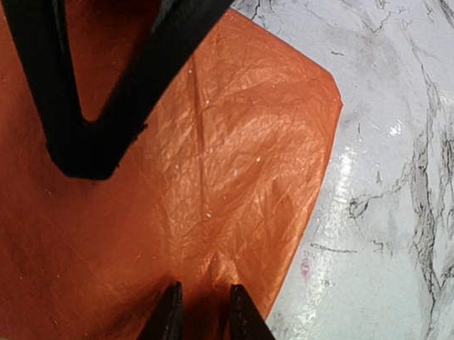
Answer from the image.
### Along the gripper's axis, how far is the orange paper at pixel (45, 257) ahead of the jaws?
about 0.7 cm

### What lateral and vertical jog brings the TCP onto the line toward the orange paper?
6.4 cm to the left, 0.8 cm up

